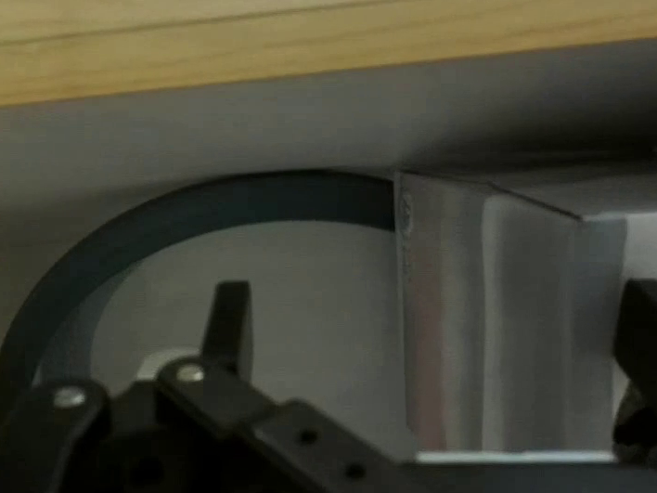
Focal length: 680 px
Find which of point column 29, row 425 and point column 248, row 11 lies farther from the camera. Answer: point column 248, row 11
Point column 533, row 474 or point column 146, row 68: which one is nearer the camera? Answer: point column 533, row 474
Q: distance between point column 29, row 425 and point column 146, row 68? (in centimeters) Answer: 9.4
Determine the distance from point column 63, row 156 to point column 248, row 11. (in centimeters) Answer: 8.8
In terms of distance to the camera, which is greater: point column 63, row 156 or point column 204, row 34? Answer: point column 63, row 156
